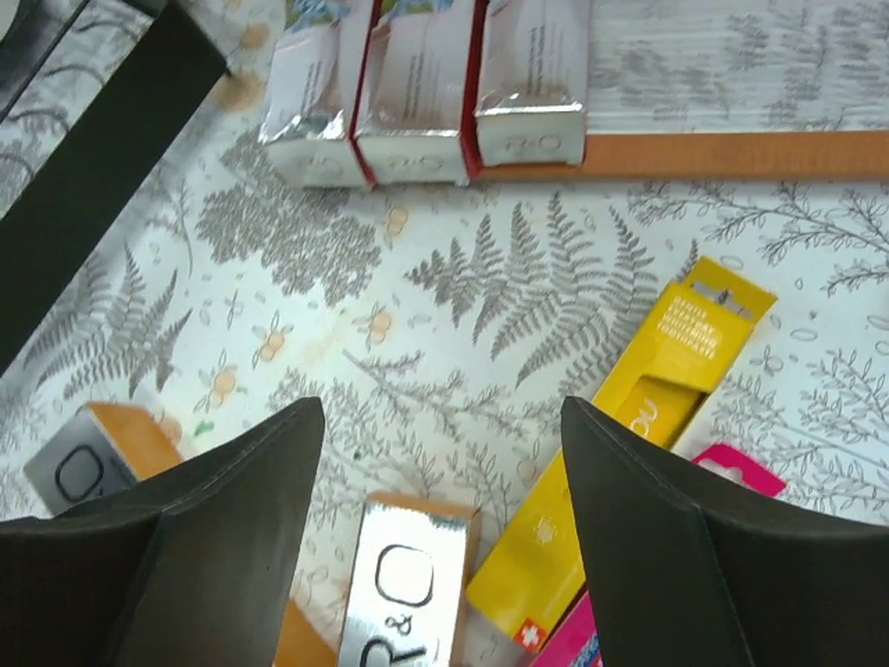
[INFO] the silver carton seen at (402, 584) distance (gripper tips): 4 in
